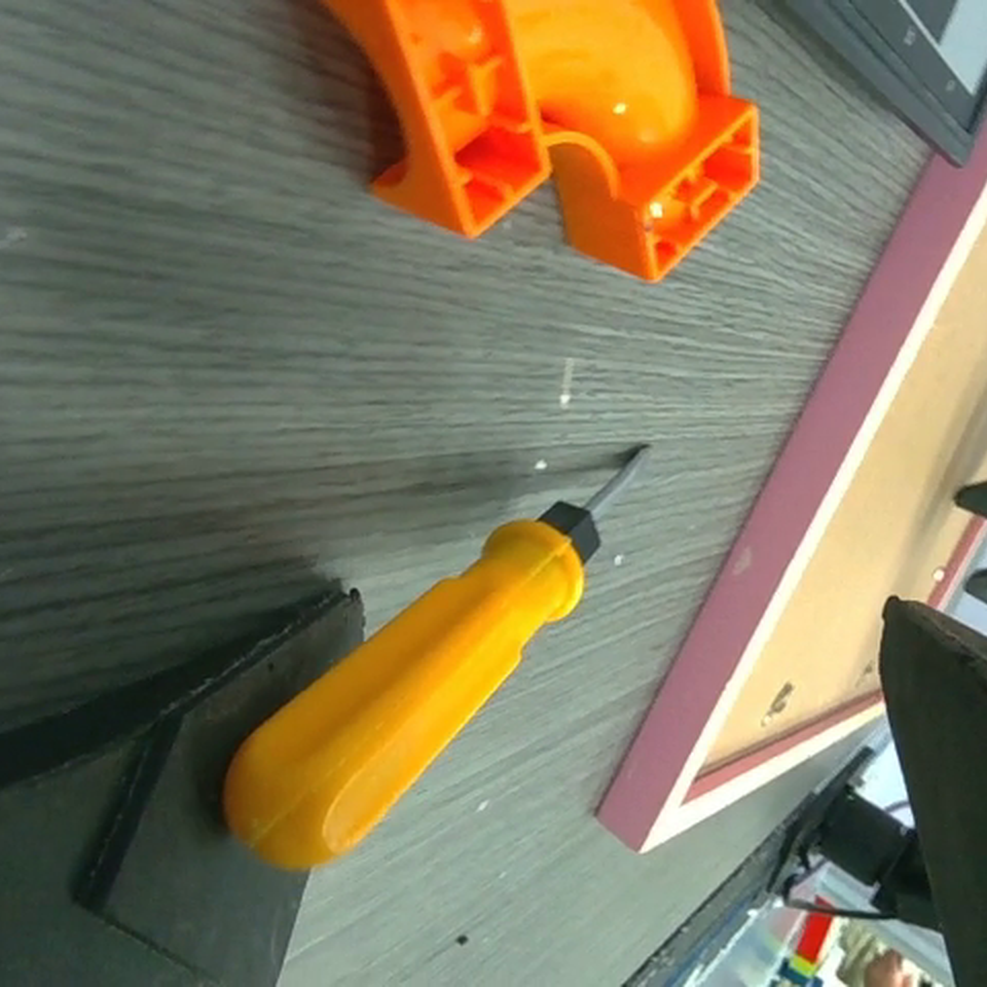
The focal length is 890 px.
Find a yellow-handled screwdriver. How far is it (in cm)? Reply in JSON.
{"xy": [330, 761], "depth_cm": 10.5}
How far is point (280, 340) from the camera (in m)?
0.117
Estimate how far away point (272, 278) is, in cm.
11.2
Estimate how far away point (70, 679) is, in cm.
11.4
